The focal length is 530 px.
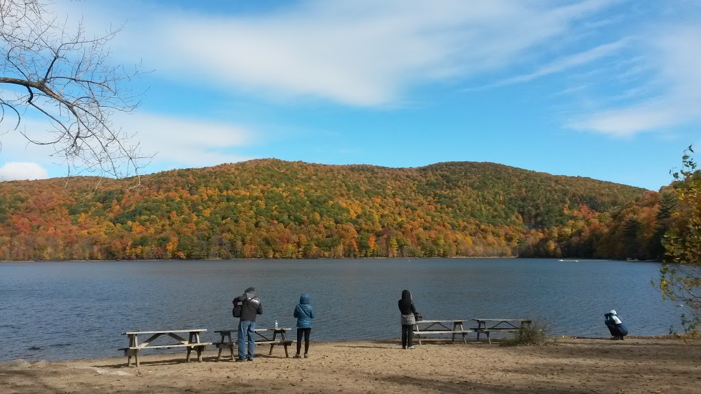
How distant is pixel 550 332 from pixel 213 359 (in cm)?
1241

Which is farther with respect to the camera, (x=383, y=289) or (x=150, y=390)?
(x=383, y=289)

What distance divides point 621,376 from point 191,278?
194ft

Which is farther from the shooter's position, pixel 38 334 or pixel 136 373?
pixel 38 334

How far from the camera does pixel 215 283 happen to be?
180 ft

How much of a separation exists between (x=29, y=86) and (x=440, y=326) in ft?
64.1

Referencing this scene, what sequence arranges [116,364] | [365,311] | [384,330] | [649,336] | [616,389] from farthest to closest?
[365,311]
[384,330]
[649,336]
[116,364]
[616,389]

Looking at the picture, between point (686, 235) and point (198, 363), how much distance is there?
10.6 meters

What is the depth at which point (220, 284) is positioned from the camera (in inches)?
2126

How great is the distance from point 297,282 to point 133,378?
4661cm

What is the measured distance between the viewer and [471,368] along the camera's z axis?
37.8 ft

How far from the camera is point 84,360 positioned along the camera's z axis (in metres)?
15.7

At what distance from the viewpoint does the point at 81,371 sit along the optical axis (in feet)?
39.2

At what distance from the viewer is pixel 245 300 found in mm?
12766

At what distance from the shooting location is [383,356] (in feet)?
45.2

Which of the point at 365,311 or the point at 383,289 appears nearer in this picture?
the point at 365,311

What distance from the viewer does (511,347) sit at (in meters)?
15.6

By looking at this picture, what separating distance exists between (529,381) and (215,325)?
17.8 metres

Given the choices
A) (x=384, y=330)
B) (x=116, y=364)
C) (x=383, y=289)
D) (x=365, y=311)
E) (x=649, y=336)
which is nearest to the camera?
(x=116, y=364)

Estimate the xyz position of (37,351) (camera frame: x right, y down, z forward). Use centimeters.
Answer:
(-1119, 553, 1912)

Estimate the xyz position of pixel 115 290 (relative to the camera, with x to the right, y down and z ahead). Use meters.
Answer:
(-20.97, 8.33, 47.66)

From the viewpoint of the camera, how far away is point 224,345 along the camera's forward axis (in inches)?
521

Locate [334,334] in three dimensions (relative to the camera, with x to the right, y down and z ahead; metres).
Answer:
(-0.65, 5.58, 21.62)
